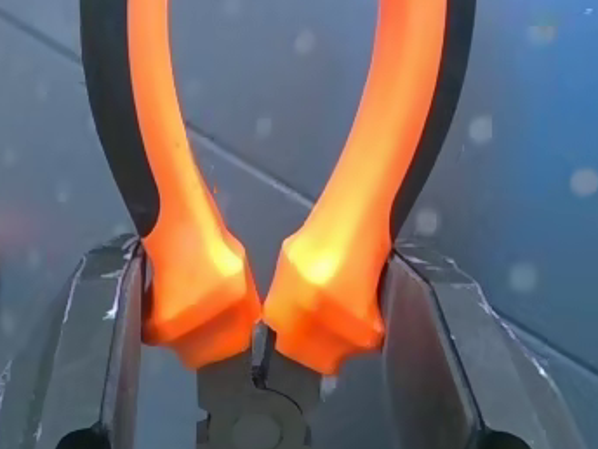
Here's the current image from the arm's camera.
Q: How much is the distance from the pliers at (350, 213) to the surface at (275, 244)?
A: 6.2 cm
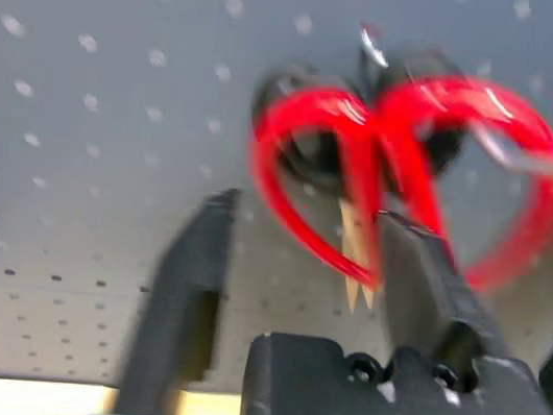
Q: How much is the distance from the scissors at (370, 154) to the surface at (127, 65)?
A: 8.7 cm
